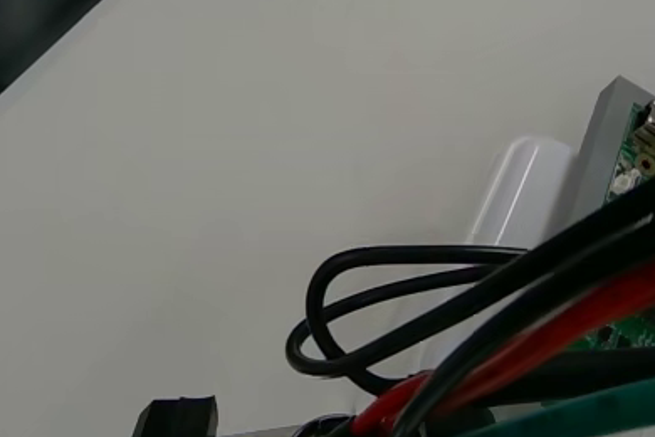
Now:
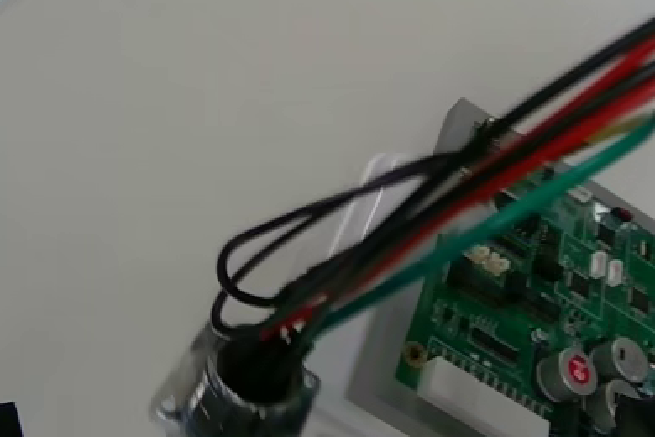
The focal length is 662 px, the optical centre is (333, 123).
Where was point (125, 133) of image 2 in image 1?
[248, 113]
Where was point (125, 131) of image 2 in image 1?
[248, 111]
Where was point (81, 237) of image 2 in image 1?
[205, 221]
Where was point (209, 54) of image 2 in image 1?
[333, 28]
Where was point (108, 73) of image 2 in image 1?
[231, 50]
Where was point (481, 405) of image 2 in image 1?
out of view
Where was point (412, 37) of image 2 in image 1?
[553, 2]
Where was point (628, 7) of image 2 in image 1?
out of view
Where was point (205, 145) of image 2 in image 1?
[330, 124]
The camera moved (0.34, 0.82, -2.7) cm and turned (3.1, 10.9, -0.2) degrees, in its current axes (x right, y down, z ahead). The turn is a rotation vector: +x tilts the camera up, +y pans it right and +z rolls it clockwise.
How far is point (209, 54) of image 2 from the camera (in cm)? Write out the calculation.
In image 1: (333, 28)
Lens distortion: small
Without the rotation = (333, 28) rotated by (-3.1, -10.9, 0.2) degrees = (206, 63)
Parallax in y = 63 - 54 = 9 px, too small to triangulate
Depth ≈ 46.4 cm
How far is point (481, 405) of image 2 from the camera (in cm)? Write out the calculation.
In image 1: out of view, so can't triangulate
Depth ≈ 23.2 cm
